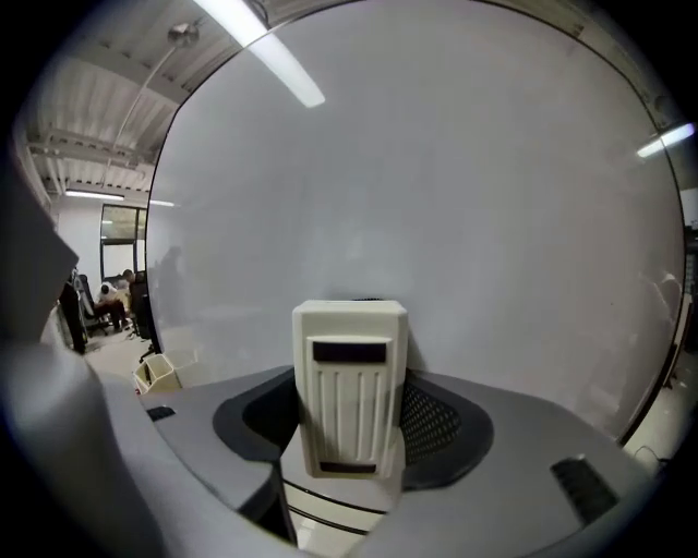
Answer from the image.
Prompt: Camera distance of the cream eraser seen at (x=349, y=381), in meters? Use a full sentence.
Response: The distance from the camera to the cream eraser seen at (x=349, y=381) is 0.074m.

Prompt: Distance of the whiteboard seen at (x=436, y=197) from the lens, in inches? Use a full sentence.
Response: From the viewpoint of this photo, the whiteboard seen at (x=436, y=197) is 3.5in away.

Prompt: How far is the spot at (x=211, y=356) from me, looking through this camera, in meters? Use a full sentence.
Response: Along the camera's viewing axis, the spot at (x=211, y=356) is 0.142m out.

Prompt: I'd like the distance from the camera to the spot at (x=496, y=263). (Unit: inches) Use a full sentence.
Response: The camera is separated from the spot at (x=496, y=263) by 3.2in.

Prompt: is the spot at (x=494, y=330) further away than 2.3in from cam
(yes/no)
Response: yes

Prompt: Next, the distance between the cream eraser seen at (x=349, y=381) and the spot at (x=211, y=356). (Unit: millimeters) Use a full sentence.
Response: The distance separating the cream eraser seen at (x=349, y=381) and the spot at (x=211, y=356) is roughly 175mm.

